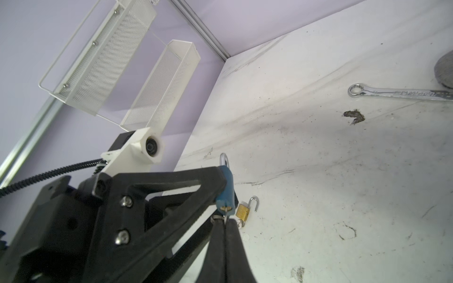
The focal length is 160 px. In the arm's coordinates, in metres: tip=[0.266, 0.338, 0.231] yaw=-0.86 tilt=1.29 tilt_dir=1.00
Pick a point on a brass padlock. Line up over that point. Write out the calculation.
Brass padlock: pixel (242, 211)
Spot straight below the gripper: (334, 256)
Offset right in the image ≈ -0.134 m
Offset up in the image ≈ 0.080 m
Image right, in the arm's axes = (cos(yaw), sin(yaw)) = (cos(-0.86), sin(-0.86)) = (0.652, -0.758)
Image up, in the arm's axes = (-sin(yaw), cos(yaw)) = (0.758, 0.652)
Move = offset right · image right + offset up · image up = -0.134 · (0.652, -0.758) + 0.080 · (0.758, 0.652) = (-0.027, 0.154) m
Goal = tip + move = (0.266, 0.338) + (-0.027, 0.154) = (0.239, 0.492) m
Length of the move = √((-0.027)² + 0.154²) = 0.156 m
Already lined up (within 0.02 m)? 0.156 ≥ 0.02, so no
